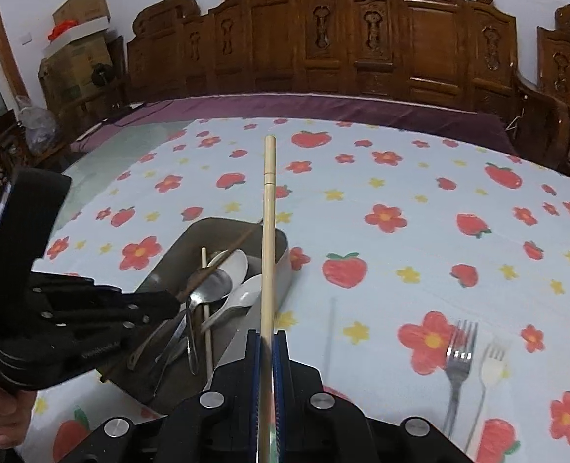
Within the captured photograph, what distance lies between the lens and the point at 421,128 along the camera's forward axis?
86.6 centimetres

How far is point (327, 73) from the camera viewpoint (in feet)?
3.877

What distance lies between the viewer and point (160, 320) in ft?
0.669

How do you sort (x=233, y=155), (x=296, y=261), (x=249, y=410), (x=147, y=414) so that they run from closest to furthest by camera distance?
(x=249, y=410) < (x=147, y=414) < (x=296, y=261) < (x=233, y=155)

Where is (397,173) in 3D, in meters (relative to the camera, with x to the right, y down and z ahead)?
(0.182, -0.096, 0.467)

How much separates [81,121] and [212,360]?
1.865 m

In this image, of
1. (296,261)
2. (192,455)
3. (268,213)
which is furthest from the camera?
(296,261)

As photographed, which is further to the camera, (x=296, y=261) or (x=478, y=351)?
(x=296, y=261)

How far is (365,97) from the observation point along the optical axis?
1.147 meters

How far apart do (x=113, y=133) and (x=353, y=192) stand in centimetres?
134.3

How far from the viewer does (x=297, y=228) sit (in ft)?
1.286

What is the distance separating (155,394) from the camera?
0.237 metres

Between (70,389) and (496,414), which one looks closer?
(496,414)

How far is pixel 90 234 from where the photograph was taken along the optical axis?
458 mm

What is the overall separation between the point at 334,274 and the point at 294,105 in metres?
0.950

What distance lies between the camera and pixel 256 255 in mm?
346

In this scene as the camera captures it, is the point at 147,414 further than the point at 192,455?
Yes

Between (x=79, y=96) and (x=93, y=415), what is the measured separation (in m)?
1.957

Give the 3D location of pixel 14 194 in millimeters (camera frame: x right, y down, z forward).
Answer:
(-114, -20, 91)

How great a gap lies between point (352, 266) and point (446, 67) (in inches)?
42.63

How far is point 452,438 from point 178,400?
24.6cm

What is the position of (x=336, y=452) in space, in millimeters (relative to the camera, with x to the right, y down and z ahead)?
(13, 51, 56)

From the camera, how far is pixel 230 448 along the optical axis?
0.059 meters
